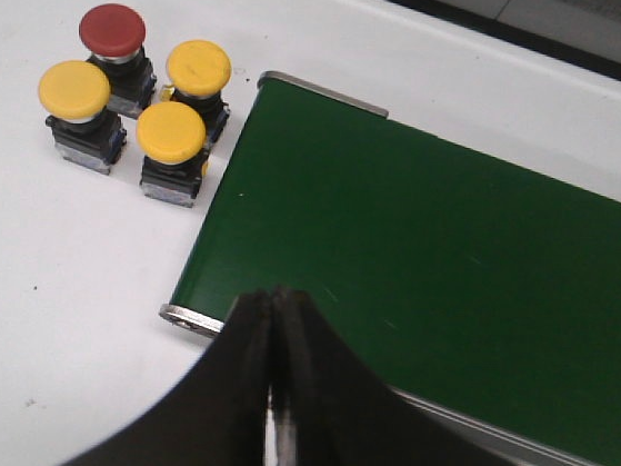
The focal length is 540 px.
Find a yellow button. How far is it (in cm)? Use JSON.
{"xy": [74, 88], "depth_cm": 30.0}
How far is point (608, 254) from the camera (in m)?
0.314
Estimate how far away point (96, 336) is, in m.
0.323
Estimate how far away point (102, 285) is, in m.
0.335
